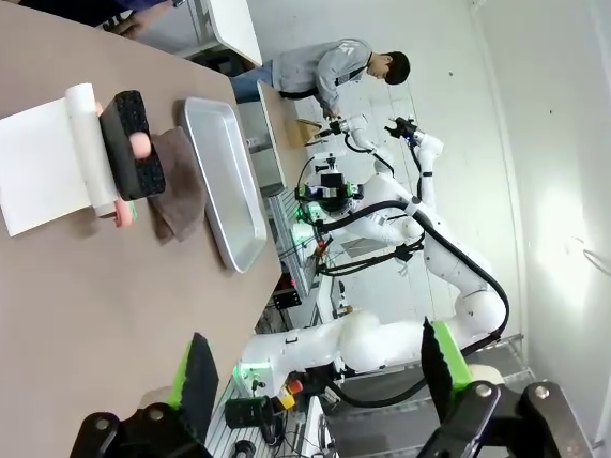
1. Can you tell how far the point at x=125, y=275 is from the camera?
approx. 0.44 m
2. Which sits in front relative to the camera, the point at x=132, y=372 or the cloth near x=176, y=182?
the point at x=132, y=372
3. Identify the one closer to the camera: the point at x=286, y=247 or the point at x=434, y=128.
the point at x=286, y=247
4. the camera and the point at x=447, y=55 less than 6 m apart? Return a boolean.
true
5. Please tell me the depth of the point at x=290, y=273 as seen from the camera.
approx. 2.29 m
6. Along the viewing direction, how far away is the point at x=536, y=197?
approx. 3.01 m
